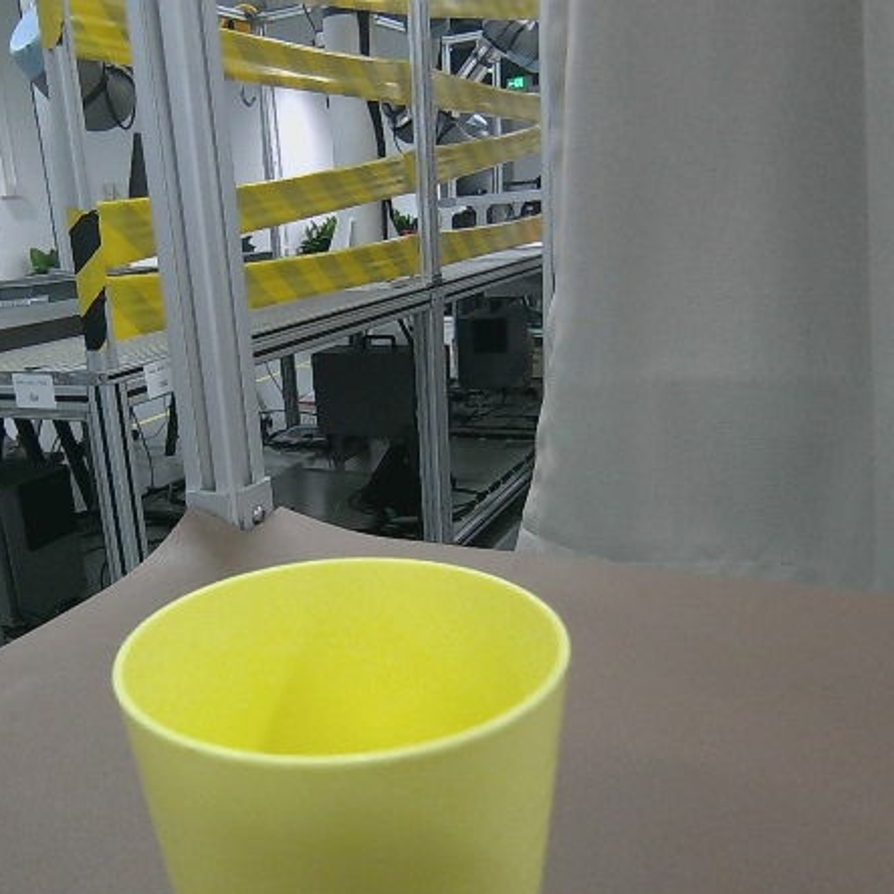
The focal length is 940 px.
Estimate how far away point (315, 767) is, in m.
0.131
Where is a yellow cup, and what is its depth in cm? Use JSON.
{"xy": [342, 721], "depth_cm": 20.9}
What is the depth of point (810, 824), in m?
0.245
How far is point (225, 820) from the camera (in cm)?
14.0
